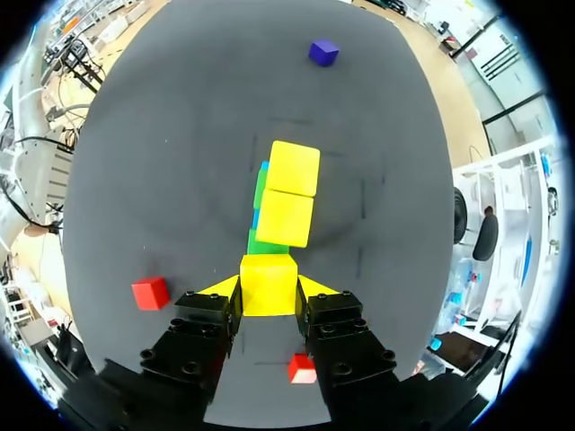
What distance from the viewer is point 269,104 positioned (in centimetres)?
20.5

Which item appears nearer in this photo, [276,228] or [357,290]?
[276,228]

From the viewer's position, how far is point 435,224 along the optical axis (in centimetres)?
20.9

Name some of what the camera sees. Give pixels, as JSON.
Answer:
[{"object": "uncovered green cube", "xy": [260, 243]}]

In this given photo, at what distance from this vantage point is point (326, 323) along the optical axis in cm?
6.3

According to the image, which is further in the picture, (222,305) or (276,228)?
(276,228)

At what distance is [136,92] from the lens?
19.4 cm

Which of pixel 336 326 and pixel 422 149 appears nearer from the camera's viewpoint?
pixel 336 326

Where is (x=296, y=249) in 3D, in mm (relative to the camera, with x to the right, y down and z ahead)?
(21, 41, 194)

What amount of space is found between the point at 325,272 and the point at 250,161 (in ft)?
0.478

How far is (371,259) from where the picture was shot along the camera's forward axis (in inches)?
7.84

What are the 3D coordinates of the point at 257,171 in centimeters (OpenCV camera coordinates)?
(-1.9, -4.1, 19.8)

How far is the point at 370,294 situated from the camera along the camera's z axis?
19.6cm

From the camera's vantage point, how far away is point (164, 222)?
0.187 m

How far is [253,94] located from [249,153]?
8.2cm

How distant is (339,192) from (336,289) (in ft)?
0.360

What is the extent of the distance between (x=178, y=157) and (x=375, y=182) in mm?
236

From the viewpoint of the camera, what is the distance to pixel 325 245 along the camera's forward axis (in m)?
0.197
